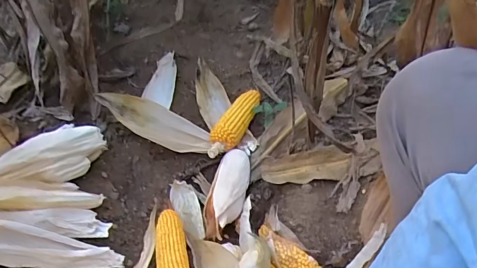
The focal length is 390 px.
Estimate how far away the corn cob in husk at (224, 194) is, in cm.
75.9
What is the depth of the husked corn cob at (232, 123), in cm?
88.0
